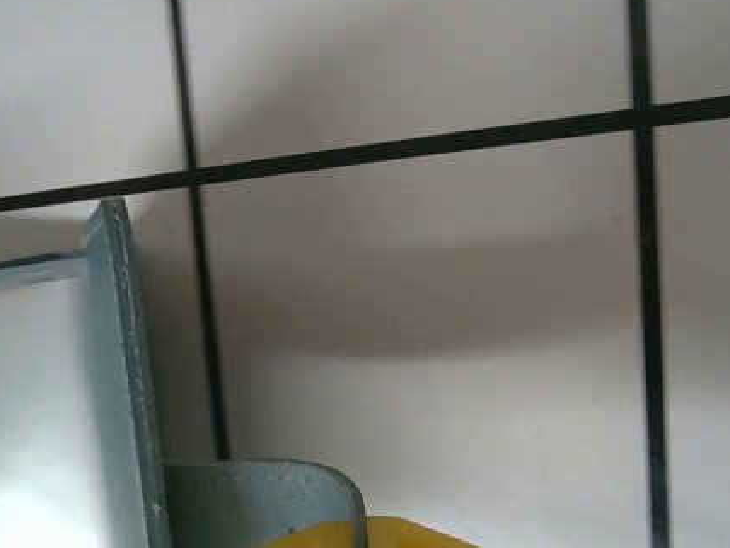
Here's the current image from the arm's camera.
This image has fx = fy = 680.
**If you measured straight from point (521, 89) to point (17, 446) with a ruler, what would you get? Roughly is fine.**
approx 136 millimetres

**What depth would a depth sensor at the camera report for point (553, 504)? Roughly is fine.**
Around 140 millimetres.

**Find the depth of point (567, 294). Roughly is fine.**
I'd say 136 millimetres.

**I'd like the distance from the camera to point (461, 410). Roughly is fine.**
Point (461, 410) sits about 145 millimetres away.

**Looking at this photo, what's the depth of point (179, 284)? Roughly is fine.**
166 millimetres from the camera.

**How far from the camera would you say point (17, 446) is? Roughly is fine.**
About 152 millimetres.

